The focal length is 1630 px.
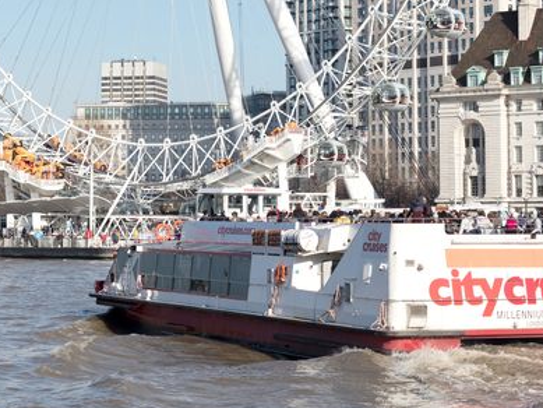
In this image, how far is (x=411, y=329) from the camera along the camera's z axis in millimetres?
30386

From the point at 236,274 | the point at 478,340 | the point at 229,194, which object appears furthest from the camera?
the point at 229,194

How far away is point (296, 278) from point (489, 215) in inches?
168

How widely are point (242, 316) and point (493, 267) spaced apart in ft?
22.6

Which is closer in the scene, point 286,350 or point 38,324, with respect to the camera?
point 286,350

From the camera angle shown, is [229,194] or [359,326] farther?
[229,194]

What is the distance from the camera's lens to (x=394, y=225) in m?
30.7

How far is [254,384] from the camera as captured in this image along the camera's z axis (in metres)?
29.6

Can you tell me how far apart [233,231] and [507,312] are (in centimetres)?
890

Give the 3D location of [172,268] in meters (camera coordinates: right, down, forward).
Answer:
(-2.43, 1.59, 39.96)

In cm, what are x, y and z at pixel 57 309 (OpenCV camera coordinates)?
(-634, 313, 4849)

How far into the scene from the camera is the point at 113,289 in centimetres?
4288

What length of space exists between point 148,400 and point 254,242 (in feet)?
28.1

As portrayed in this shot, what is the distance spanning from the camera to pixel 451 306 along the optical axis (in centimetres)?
3063

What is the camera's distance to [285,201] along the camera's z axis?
62.1 meters

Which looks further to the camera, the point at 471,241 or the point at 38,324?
the point at 38,324

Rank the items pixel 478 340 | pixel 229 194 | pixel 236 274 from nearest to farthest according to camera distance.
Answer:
pixel 478 340 → pixel 236 274 → pixel 229 194

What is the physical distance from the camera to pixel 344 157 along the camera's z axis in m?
79.7

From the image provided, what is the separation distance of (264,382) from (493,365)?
419 centimetres

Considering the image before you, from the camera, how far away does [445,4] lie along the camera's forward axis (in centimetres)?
7885

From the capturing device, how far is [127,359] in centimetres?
3494

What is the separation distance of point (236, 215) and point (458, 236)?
13.4 metres

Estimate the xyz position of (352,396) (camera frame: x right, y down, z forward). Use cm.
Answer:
(138, 327, 2779)
